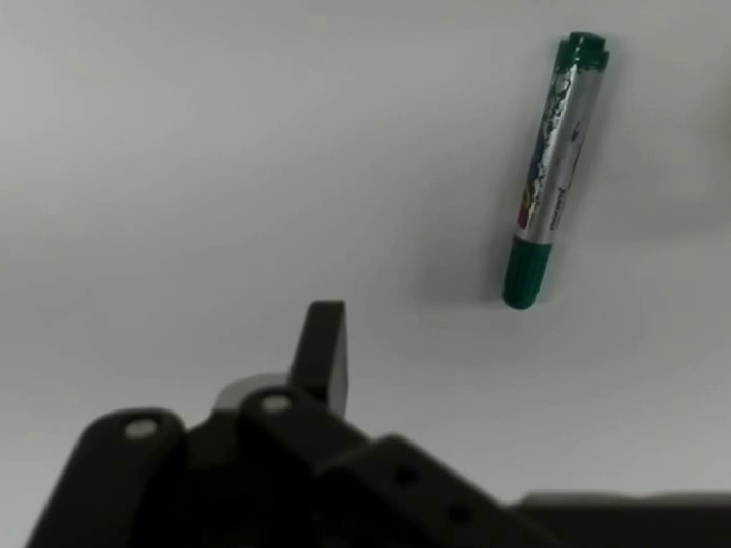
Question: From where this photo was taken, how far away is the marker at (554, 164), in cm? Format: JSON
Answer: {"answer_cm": 30}

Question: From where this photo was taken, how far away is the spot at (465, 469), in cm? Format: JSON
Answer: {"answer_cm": 39}

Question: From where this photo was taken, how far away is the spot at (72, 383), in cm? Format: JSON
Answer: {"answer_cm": 39}

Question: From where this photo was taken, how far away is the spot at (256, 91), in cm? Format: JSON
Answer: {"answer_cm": 32}

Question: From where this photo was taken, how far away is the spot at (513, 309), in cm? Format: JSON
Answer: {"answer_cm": 35}

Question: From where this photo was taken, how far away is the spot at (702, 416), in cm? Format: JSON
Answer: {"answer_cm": 36}

